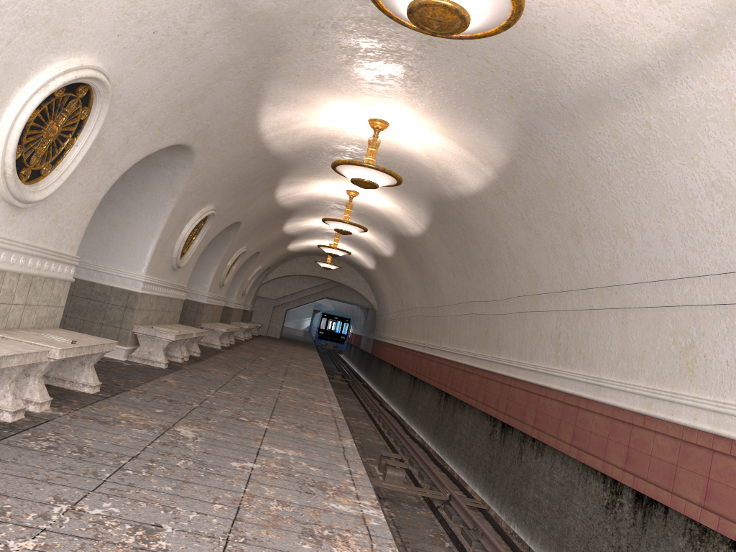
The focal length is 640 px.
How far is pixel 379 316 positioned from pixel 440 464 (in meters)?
15.7

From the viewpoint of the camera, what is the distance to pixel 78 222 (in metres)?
6.12

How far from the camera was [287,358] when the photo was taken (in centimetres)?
1730

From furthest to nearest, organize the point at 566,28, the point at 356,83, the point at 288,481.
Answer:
the point at 356,83, the point at 566,28, the point at 288,481

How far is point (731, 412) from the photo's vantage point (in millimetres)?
4697

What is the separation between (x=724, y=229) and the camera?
190 inches

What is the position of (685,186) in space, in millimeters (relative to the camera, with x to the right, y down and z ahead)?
(2543, -717, 5107)

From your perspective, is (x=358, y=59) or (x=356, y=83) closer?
(x=358, y=59)

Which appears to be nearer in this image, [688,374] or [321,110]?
[688,374]

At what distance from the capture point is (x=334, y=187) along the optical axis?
1342cm

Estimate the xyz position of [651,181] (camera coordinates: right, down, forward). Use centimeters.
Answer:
(245, -82, 551)

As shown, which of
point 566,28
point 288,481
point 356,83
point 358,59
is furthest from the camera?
point 356,83

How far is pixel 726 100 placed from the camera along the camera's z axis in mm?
4305

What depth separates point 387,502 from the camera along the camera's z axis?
9043 millimetres

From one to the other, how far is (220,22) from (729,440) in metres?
5.22

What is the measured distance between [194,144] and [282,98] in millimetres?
1204

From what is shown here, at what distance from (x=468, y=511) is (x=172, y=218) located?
5746 mm

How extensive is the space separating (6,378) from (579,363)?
5827 millimetres

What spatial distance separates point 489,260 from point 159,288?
17.6 feet

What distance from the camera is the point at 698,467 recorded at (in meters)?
4.97

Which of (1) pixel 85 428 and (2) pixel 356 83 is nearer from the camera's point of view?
(1) pixel 85 428

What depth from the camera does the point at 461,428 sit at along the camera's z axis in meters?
12.1

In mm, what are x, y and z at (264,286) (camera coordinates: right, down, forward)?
(-4604, 465, 28454)
